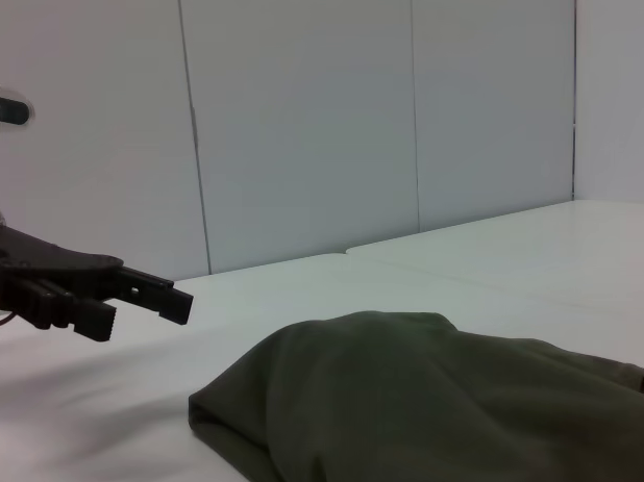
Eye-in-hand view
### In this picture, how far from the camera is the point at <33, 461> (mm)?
392 mm.

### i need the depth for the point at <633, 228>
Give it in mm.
950 mm.

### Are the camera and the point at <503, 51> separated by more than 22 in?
Yes.

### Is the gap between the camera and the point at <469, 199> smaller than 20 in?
No.

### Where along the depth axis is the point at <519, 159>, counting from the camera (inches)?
46.4 in.

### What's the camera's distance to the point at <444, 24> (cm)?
104.8 cm.

